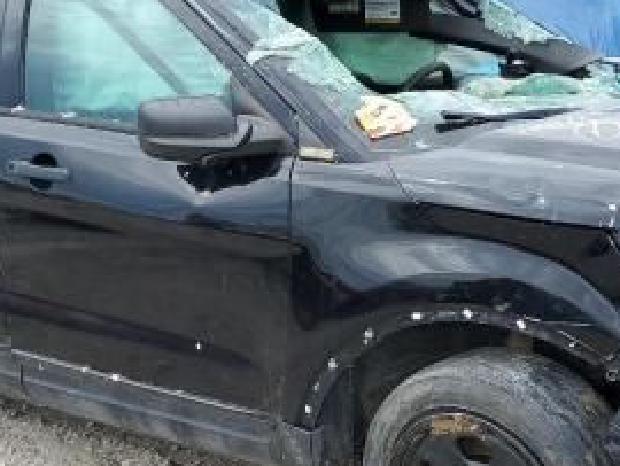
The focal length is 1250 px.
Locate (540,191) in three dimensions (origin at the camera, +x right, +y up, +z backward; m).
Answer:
(0.53, 0.09, -2.85)

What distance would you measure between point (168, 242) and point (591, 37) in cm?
372

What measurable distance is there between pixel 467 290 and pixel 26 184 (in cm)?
147

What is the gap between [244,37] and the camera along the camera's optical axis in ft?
11.0

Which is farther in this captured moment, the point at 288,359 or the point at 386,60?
the point at 386,60

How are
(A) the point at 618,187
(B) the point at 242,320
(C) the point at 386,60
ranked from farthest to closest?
(C) the point at 386,60 → (B) the point at 242,320 → (A) the point at 618,187

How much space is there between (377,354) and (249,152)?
0.61m

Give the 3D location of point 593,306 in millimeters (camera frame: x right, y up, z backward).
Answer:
(630, -163, -2746)

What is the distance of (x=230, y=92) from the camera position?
333 cm

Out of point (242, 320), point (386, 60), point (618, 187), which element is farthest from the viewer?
point (386, 60)

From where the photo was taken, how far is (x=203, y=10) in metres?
3.44

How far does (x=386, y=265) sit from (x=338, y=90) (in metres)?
0.54

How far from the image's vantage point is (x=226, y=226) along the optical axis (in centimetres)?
328

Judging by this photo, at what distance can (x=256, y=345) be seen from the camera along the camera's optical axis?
3319 mm

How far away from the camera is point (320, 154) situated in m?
3.17

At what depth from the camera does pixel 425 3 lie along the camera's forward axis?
4.40 m

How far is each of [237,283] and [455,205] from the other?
2.23 feet

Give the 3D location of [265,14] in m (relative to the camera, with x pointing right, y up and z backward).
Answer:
(-0.12, 0.60, -3.49)

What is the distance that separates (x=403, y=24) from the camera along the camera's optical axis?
4401 millimetres

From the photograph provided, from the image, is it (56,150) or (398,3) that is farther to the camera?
(398,3)

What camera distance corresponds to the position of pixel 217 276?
132 inches

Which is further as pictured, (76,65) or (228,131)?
(76,65)

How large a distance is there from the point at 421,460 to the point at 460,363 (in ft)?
0.92
